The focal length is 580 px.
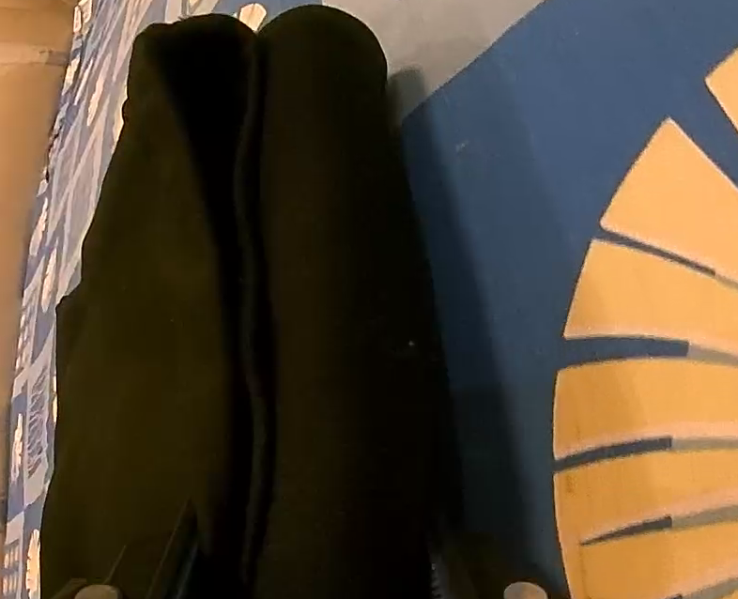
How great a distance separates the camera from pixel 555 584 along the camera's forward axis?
10.5 cm

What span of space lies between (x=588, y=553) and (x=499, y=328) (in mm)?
55

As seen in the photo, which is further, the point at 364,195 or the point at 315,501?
the point at 364,195

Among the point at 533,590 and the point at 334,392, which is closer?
the point at 533,590

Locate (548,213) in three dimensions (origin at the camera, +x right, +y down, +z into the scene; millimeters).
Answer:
(41, -20, 126)

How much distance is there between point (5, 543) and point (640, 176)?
3.986 ft

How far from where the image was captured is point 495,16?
14.7 centimetres

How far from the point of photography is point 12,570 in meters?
0.799

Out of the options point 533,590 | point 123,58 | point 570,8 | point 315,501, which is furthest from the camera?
point 123,58

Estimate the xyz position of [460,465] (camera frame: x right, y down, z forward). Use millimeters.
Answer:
(22, 39, 132)

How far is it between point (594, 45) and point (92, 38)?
4.649 ft

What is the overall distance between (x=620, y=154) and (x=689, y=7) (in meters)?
0.039

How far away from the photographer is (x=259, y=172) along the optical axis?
0.134 meters

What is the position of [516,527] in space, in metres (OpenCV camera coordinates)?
(0.033, 0.049, 0.116)

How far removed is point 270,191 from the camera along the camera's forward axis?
12.9 cm

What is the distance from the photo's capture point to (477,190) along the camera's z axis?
0.145 meters

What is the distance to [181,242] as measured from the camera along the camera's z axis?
13.4 cm

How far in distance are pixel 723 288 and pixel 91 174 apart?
29.27 inches

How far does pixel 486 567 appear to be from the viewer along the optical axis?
8.9 centimetres

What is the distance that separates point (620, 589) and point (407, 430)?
54 mm

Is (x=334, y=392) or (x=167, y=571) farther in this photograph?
(x=334, y=392)

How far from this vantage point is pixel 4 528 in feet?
3.015

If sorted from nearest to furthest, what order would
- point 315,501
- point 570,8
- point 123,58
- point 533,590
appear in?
point 533,590 < point 315,501 < point 570,8 < point 123,58
